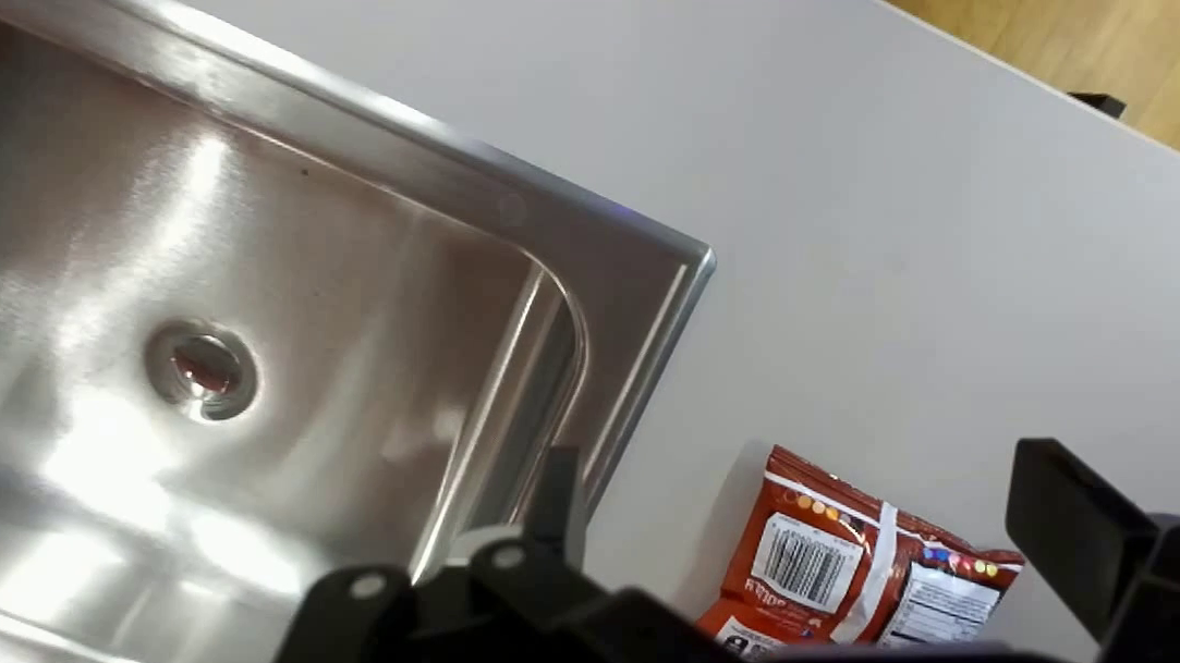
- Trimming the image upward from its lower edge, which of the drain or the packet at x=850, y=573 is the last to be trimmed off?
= the drain
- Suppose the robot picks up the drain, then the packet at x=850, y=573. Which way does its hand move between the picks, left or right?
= right
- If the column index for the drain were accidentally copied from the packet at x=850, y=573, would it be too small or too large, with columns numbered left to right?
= too large
